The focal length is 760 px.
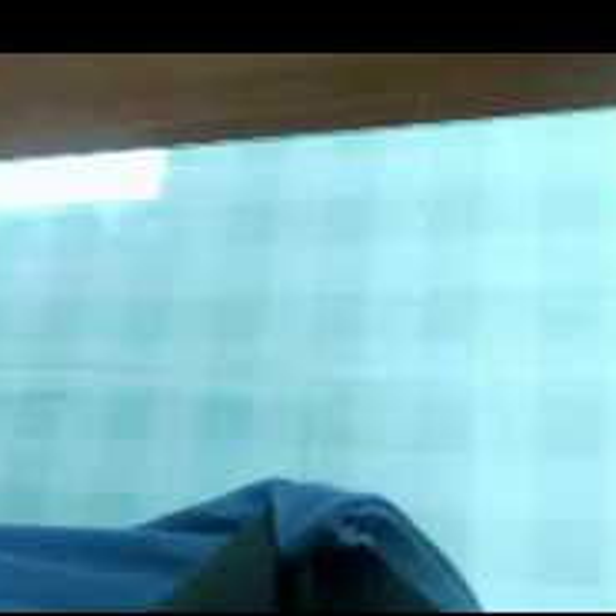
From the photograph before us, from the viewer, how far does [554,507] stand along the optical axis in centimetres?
46.3

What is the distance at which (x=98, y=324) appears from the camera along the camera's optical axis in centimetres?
60.6

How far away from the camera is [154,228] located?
62.6cm

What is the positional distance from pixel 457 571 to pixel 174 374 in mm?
248

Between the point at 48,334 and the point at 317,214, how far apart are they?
23.8 cm

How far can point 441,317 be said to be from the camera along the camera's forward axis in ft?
1.741

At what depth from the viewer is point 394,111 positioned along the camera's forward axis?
59.3cm

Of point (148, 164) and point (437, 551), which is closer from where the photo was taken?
point (437, 551)

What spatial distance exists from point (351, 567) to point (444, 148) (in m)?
0.470

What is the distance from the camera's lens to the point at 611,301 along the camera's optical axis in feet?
1.648

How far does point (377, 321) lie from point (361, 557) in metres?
0.394

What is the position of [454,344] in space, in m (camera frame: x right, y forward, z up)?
(0.099, 0.521, -0.025)

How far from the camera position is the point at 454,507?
47.9 centimetres

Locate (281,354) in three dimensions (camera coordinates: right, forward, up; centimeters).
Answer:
(-1.9, 55.3, -3.4)

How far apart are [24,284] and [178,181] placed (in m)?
0.156

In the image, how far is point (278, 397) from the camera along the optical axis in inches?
21.28

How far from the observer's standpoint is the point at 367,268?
56.0 cm

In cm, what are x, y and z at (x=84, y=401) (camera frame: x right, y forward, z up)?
(-17.3, 58.3, -7.2)
